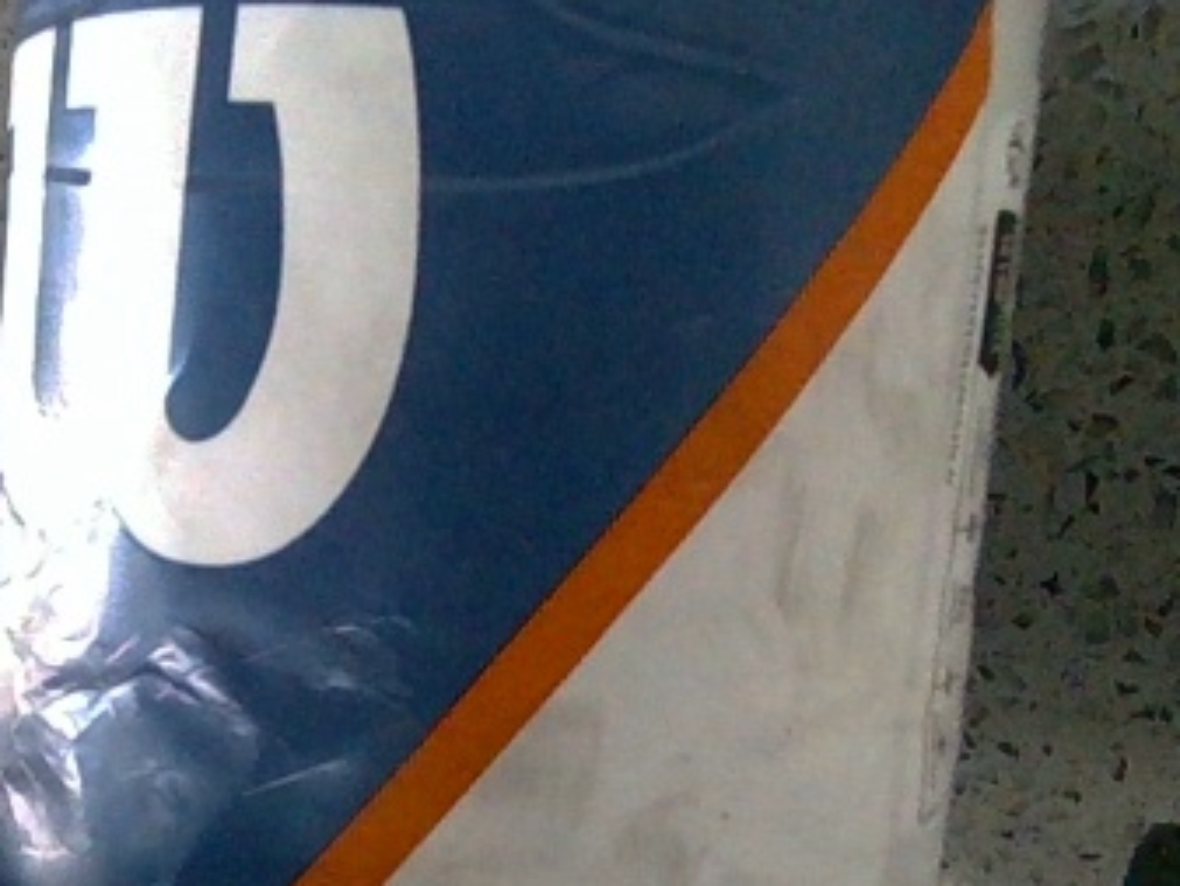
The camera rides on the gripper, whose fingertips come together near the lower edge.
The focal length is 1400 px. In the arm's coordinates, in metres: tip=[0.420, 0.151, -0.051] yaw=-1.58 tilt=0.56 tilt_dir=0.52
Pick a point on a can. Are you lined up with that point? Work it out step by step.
Can: at (505, 495)
Going straight down, the gripper lands at: (510, 858)
Offset right in the image ≈ 0.005 m
Offset up in the image ≈ 0.026 m
Image right, in the arm's axes = (cos(yaw), sin(yaw)) = (cos(-1.58), sin(-1.58)) = (-0.009, -1.000)
Image up, in the arm's axes = (-sin(yaw), cos(yaw)) = (1.000, -0.009)
Move = offset right × image right + offset up × image up = 0.005 × (-0.009, -1.000) + 0.026 × (1.000, -0.009) = (0.026, -0.005) m
New position = tip + move = (0.420, 0.151) + (0.026, -0.005) = (0.446, 0.146) m
Distance to move = √(0.026² + (-0.005)²) = 0.026 m
Lined up (within 0.02 m)? 0.026 ≥ 0.02, so no
